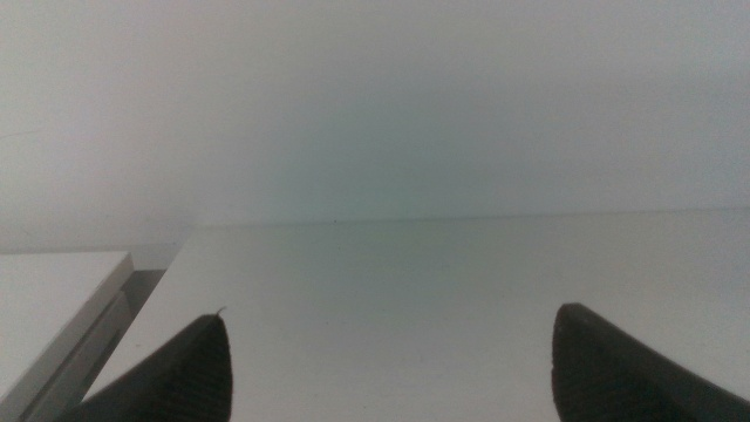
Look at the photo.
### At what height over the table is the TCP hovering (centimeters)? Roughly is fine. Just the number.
20

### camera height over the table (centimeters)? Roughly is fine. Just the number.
28

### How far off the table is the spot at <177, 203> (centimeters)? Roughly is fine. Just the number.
3

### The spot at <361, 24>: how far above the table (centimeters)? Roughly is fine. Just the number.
23

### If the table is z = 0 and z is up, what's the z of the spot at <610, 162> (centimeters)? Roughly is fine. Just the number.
6

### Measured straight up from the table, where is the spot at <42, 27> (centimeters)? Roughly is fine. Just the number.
24

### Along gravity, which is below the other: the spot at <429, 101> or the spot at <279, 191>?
spot at <279, 191>

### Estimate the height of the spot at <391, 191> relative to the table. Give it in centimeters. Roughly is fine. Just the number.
4

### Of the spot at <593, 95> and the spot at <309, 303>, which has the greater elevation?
spot at <593, 95>

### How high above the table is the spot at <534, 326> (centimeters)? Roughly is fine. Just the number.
0

